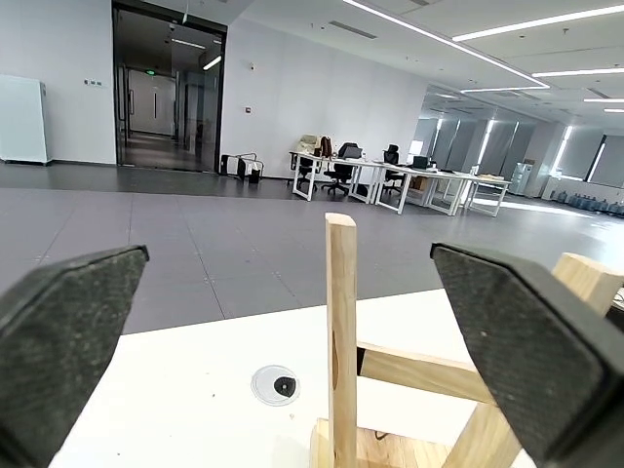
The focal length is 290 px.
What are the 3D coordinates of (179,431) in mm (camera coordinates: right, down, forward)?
(-128, 182, 292)

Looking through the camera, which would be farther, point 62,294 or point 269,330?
point 269,330

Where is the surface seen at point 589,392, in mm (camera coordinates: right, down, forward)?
(44, 23, 46)

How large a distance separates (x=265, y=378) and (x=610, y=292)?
33.8cm

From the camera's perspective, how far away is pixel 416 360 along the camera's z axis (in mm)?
207

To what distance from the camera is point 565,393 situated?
50 mm

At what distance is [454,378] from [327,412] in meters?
0.188

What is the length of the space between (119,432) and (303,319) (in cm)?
29.4

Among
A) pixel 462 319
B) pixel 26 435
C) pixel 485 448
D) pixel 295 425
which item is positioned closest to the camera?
pixel 26 435

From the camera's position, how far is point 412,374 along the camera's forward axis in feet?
0.681

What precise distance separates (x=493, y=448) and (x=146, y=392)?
1.092 ft

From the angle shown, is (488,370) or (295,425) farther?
(295,425)

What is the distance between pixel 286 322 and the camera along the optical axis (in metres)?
0.496

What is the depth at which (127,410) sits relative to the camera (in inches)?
11.90

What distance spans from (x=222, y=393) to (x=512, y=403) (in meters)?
0.343

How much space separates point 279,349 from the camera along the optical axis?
0.430 metres

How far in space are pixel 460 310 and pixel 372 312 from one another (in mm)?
518

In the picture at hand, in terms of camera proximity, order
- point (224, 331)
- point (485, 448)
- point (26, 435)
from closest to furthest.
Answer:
point (26, 435) → point (485, 448) → point (224, 331)

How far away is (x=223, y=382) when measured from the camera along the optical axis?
0.357 metres

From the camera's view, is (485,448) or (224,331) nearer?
(485,448)

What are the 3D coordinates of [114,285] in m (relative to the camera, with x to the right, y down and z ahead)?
(-0.051, 0.010, 0.078)

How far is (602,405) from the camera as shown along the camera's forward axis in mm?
44

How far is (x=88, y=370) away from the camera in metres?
0.070
